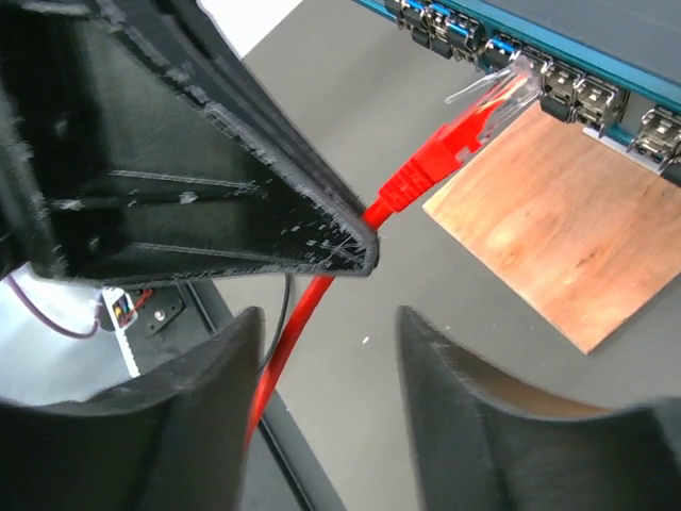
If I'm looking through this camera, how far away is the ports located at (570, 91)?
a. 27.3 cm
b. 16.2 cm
b
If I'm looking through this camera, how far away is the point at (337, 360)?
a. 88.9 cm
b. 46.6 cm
b
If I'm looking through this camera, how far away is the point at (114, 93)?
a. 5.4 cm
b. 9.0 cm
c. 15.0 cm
b
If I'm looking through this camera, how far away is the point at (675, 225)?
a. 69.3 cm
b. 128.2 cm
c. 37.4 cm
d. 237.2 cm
c
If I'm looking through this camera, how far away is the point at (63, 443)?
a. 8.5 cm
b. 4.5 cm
b
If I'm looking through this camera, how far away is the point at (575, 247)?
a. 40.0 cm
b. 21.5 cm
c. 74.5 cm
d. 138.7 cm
a
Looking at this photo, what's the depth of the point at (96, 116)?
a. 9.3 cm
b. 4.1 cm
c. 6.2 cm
a
